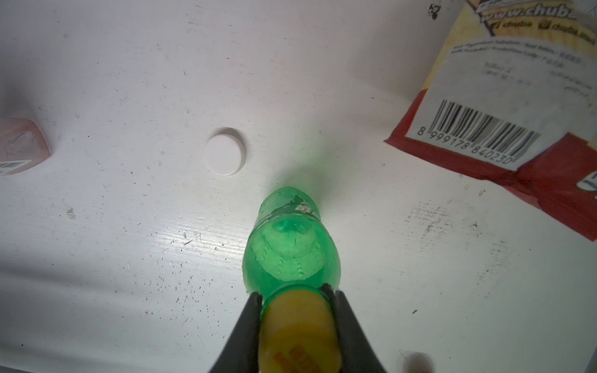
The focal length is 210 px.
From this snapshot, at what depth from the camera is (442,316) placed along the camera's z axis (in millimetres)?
248

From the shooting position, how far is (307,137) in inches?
8.47

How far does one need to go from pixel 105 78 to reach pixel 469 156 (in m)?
0.322

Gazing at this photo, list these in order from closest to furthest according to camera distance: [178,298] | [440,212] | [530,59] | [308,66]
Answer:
[530,59] → [308,66] → [440,212] → [178,298]

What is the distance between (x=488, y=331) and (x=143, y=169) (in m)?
0.433

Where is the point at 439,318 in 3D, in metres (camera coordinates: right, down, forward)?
(0.170, 0.149, 0.248)

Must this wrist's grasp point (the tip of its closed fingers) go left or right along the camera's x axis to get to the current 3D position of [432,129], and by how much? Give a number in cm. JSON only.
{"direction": "right", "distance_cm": 8.3}

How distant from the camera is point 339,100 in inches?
8.21

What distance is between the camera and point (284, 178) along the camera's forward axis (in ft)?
0.730

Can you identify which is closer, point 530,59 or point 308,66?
point 530,59

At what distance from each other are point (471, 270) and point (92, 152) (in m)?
0.432

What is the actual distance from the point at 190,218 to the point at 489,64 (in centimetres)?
27.0

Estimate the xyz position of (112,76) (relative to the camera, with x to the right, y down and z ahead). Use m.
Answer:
(-0.184, -0.100, 0.208)

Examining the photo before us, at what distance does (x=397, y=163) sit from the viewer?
218 mm

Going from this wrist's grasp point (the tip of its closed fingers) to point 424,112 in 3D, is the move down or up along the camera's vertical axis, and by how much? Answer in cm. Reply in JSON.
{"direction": "up", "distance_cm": 9.1}

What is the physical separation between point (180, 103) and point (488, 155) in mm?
258

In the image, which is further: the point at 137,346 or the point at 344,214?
the point at 137,346

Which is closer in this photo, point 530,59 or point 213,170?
point 530,59

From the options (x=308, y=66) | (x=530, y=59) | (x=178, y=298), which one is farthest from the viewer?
(x=178, y=298)

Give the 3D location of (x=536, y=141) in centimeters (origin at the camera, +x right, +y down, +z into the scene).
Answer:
(14.3, -2.4, 12.4)

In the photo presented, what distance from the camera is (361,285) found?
0.242 m

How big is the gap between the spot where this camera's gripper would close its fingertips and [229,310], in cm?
19.7

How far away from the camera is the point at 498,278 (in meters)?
0.238

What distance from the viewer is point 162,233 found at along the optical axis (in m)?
0.235

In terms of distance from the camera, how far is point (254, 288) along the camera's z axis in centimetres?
11.1

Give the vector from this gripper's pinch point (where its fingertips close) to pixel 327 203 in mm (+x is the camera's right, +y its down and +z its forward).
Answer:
(32, -31, 131)

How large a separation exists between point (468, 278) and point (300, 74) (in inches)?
11.04
